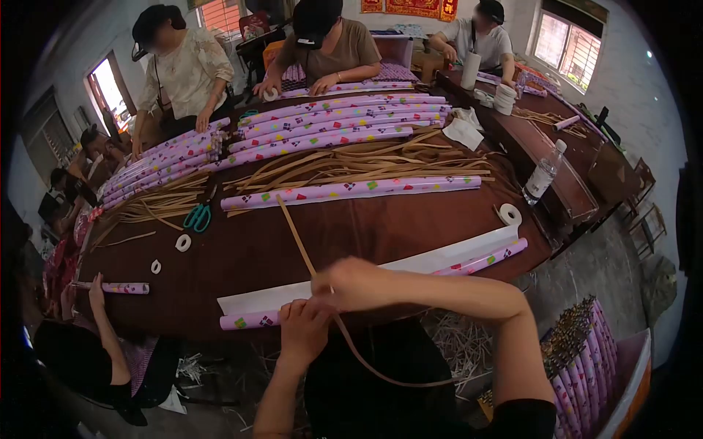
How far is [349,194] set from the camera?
53.6 centimetres

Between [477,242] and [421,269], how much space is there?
0.16m

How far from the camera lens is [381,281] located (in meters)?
0.28

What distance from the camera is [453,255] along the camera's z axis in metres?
0.43

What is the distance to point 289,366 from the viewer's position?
0.31 metres

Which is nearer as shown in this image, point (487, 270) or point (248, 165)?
point (487, 270)

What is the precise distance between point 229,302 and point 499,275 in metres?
0.57

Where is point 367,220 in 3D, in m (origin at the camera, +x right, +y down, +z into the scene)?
(0.036, 0.002, 0.502)

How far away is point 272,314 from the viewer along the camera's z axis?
1.214 ft

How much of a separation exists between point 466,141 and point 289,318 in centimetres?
73.7

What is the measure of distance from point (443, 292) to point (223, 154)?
0.81 metres

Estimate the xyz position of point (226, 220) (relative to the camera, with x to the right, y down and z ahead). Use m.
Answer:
(-0.325, 0.001, 0.521)

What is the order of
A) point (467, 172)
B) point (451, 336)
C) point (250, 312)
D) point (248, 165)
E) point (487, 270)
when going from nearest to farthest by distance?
point (250, 312) → point (487, 270) → point (467, 172) → point (248, 165) → point (451, 336)

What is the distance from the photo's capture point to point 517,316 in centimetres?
22.8

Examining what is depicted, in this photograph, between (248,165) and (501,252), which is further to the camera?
(248,165)

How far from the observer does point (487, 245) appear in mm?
437

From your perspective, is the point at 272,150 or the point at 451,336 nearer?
the point at 272,150

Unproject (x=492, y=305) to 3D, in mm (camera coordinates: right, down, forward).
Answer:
(195, 117, 249)

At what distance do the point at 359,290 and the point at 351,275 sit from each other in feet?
0.07

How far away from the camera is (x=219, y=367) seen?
0.78m

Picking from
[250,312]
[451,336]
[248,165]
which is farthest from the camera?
[451,336]

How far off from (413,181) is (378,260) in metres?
0.23

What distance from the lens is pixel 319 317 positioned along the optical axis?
35.2 cm
